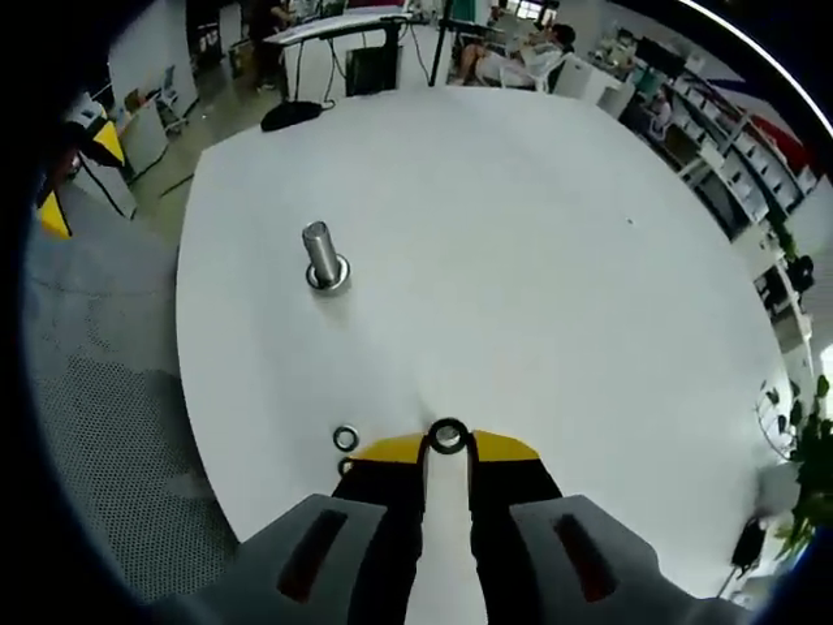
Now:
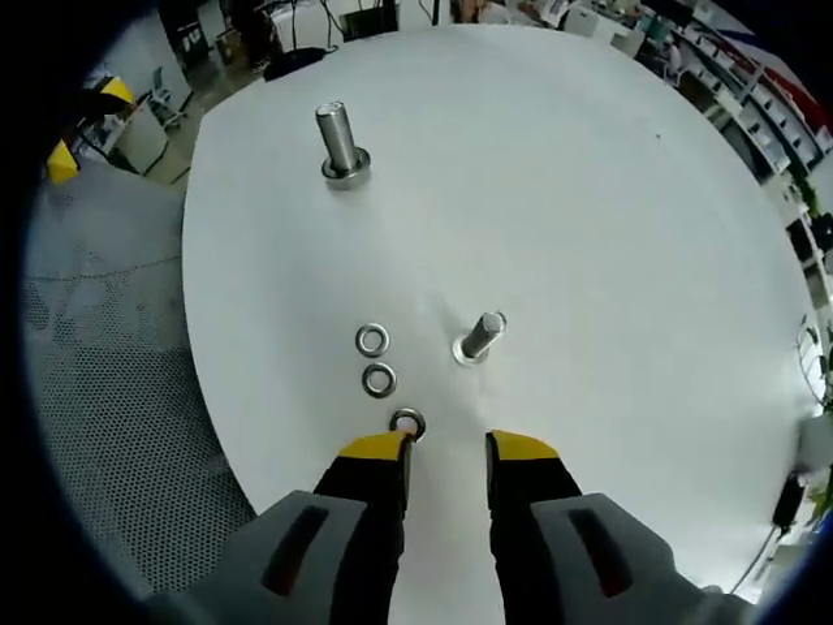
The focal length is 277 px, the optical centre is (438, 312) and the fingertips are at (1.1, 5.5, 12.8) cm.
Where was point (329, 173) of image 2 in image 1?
[313, 281]
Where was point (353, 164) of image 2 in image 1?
[335, 276]
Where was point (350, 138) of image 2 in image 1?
[333, 254]
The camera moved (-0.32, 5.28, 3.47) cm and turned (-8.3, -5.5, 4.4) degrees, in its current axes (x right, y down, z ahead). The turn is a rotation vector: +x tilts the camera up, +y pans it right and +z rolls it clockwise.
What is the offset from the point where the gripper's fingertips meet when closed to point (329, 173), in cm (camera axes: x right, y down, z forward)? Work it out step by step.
In image 1: (313, 281)
Lens distortion: too large to triangulate
Depth ≈ 17.3 cm
Right of the camera ≈ -7.9 cm
Down from the camera ≈ -10.2 cm
Offset = (right, down, depth) − fingertips = (-7.9, -10.2, 17.3) − (1.1, 5.5, 12.8) = (-9.0, -15.7, 4.5) cm
Between the fingers? no
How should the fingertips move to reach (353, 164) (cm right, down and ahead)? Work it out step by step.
In image 1: (335, 276)
Lens distortion: too large to triangulate
Depth ≈ 17.1 cm
Right of the camera ≈ -6.1 cm
Down from the camera ≈ -10.6 cm
Offset = (right, down, depth) − fingertips = (-6.1, -10.6, 17.1) − (1.1, 5.5, 12.8) = (-7.2, -16.1, 4.3) cm
Between the fingers? no
